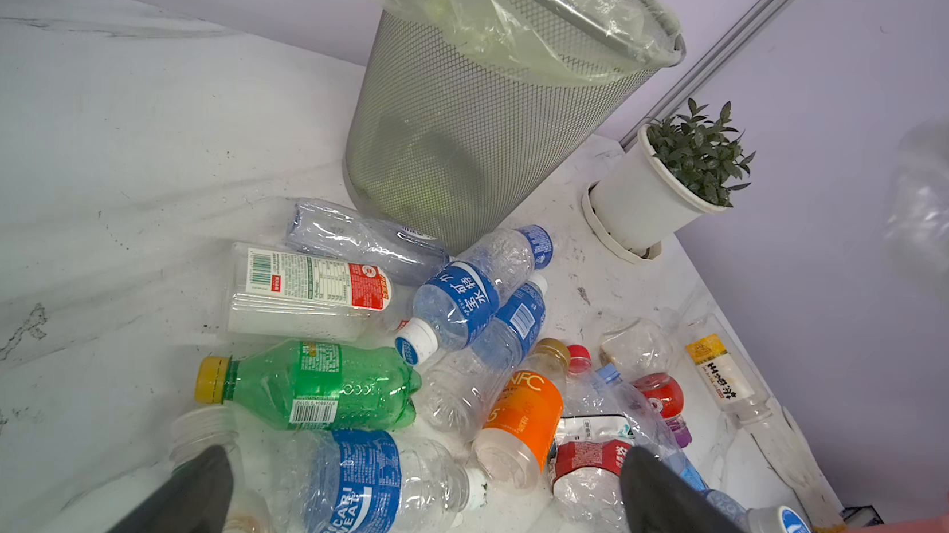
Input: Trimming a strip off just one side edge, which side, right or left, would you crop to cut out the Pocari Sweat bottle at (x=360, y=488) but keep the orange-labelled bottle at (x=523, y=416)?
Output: left
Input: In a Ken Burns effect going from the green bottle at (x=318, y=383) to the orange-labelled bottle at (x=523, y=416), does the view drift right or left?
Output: right
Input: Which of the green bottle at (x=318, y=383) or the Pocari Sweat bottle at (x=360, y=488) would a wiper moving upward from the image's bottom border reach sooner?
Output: the Pocari Sweat bottle
